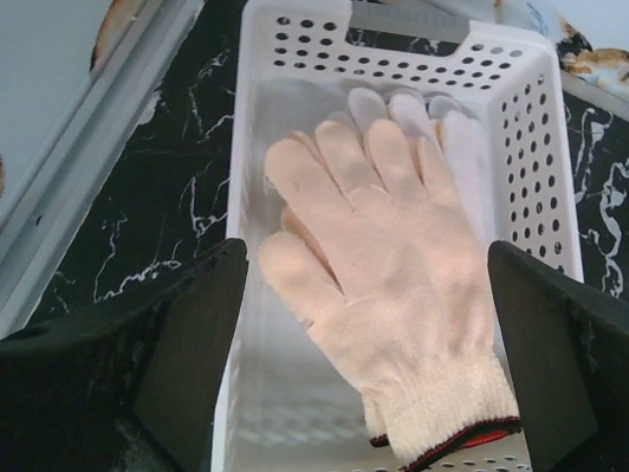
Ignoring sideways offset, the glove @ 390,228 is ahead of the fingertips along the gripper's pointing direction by 8.5 cm.
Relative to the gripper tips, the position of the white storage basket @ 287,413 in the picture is lower.
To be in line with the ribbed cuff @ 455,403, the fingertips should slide 5.0 cm right.
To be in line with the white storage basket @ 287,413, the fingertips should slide 5.2 cm left.
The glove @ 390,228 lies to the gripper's right.
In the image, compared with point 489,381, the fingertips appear higher.
